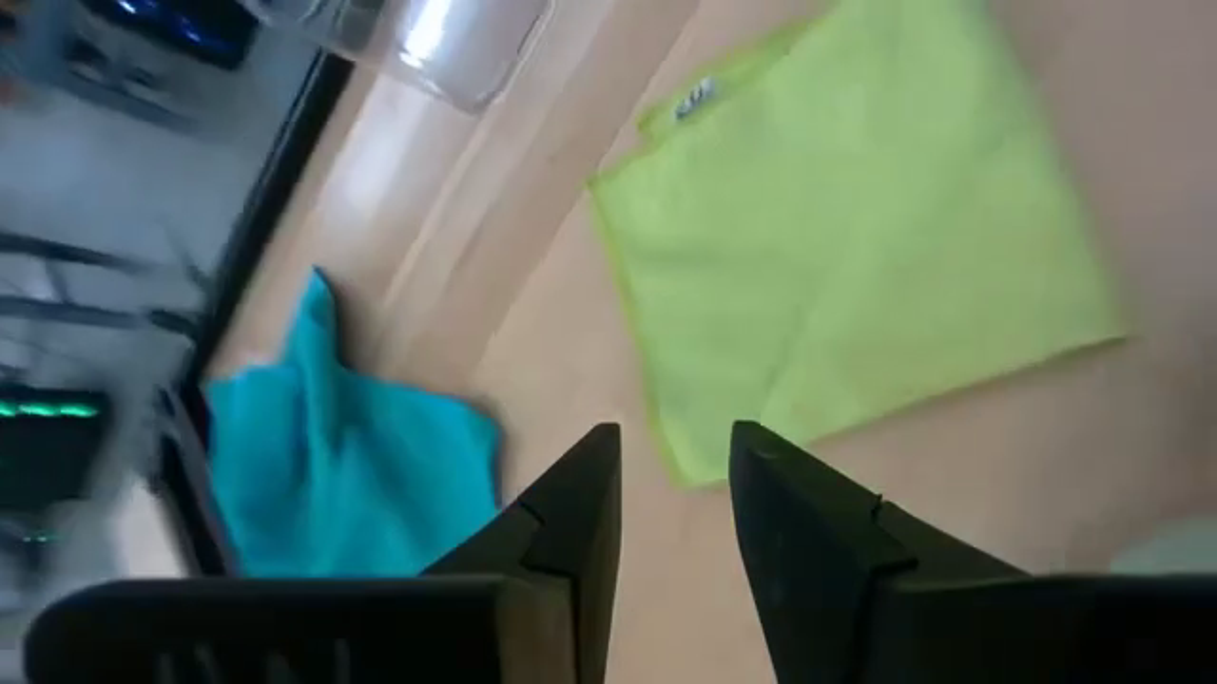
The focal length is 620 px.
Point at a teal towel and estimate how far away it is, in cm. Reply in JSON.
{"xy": [352, 462], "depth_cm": 33.9}
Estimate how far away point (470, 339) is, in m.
0.334
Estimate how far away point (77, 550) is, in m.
2.917
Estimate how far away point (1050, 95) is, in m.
0.198
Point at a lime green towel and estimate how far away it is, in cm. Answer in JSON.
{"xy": [843, 219], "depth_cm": 23.0}
